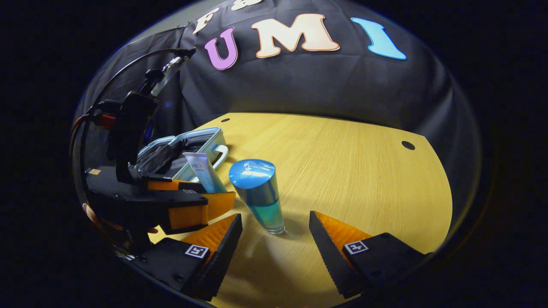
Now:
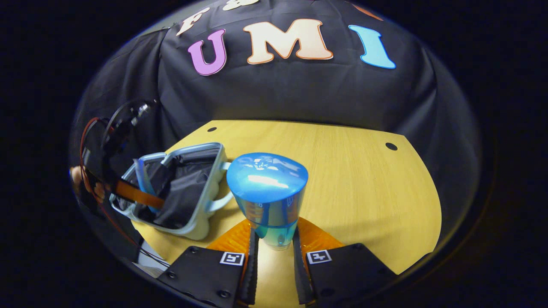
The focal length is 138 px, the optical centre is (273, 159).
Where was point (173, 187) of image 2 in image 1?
[173, 165]
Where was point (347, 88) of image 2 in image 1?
[358, 80]
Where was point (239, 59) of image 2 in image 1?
[249, 54]
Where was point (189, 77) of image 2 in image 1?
[207, 72]
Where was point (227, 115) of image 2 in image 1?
[242, 108]
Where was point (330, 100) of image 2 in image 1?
[341, 92]
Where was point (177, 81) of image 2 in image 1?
[196, 76]
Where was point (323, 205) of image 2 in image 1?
[301, 196]
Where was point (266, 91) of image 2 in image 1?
[276, 84]
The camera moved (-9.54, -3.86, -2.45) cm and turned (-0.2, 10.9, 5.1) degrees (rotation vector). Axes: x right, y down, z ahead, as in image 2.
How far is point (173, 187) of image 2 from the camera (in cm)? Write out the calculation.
Match in image 1: (173, 165)
Lens distortion: too large to triangulate
Estimated depth: about 33.3 cm
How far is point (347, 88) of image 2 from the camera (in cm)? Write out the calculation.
Match in image 1: (358, 80)
Lens distortion: too large to triangulate
Estimated depth: about 46.0 cm
